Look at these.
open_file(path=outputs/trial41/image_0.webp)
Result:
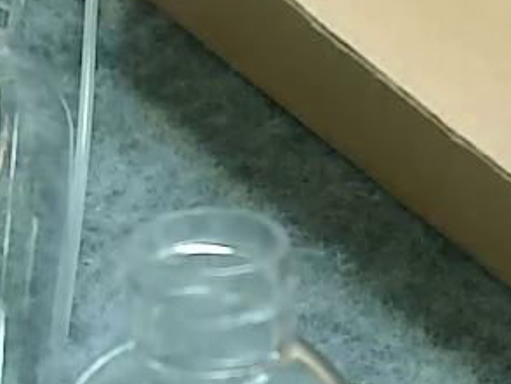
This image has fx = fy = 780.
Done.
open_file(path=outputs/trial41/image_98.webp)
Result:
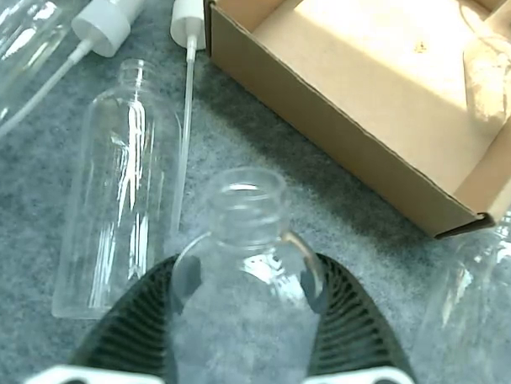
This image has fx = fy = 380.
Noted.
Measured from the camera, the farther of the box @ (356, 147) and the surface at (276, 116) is the surface at (276, 116).
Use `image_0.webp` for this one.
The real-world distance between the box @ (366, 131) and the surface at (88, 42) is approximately 7.6 cm.
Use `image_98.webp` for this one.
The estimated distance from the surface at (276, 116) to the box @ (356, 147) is 5.0 cm.
